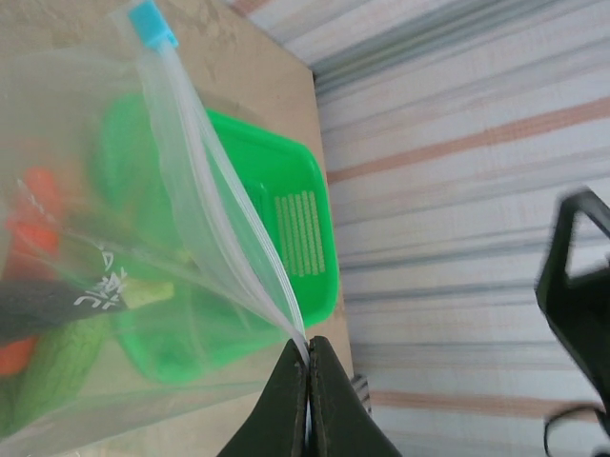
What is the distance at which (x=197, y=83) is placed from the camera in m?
0.533

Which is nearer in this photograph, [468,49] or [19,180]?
[19,180]

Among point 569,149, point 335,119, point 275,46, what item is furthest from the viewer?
point 335,119

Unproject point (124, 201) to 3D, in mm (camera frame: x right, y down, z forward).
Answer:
(-153, -21, 321)

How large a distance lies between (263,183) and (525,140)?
51.1 cm

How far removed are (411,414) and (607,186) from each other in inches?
23.00

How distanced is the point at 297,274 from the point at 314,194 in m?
0.132

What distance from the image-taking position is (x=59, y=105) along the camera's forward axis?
12.95 inches

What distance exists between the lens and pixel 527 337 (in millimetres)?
692

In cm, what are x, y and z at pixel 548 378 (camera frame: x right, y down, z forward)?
(45.3, 27.9, 67.3)

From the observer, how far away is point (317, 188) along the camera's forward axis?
600 millimetres

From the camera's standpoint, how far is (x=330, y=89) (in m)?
0.922

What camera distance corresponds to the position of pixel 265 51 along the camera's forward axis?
714 millimetres

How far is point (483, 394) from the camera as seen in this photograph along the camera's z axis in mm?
727

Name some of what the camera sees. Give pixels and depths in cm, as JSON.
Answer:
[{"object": "food", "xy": [42, 214], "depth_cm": 29.8}]

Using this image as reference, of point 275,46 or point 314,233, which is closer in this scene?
point 314,233

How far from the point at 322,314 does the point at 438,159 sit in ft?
1.467

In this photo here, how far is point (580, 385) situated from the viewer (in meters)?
0.647
